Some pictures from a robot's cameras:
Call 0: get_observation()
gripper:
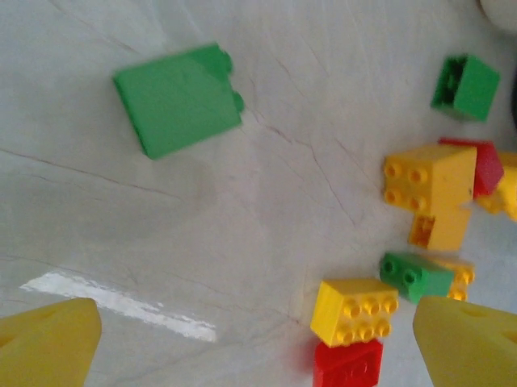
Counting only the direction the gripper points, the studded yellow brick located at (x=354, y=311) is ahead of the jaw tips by 0.060 m.
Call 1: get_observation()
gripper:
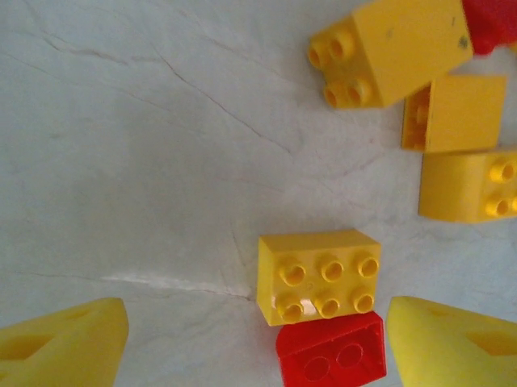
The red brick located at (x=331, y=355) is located 0.062 m from the end effector's fingertips.
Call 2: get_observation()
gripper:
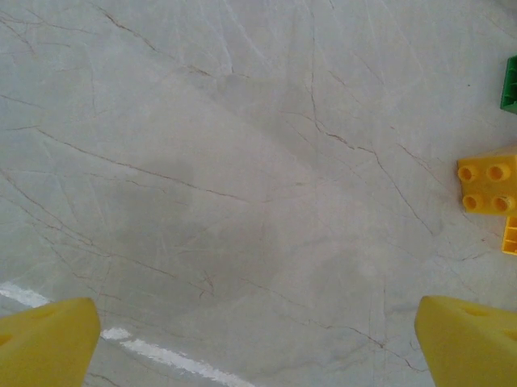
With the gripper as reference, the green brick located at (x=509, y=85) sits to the right.
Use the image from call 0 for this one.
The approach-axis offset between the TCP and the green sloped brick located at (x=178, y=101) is 0.047 m.
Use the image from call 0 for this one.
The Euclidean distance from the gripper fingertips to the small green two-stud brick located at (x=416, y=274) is 0.133 m.
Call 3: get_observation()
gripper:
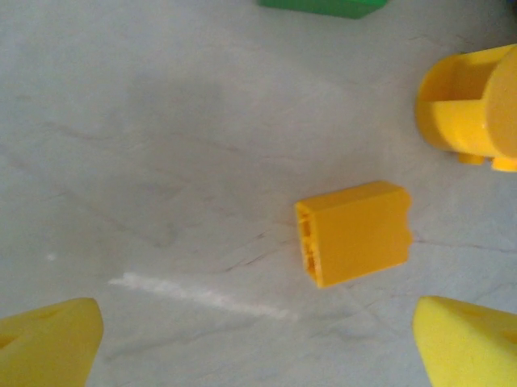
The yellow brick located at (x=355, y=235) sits 0.116 m from the camera.
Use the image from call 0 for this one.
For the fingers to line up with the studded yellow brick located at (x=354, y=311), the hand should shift 0.055 m right.
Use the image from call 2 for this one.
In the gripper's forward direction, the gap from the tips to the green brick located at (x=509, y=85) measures 0.127 m.
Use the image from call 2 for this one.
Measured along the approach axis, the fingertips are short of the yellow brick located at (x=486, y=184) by 0.081 m.
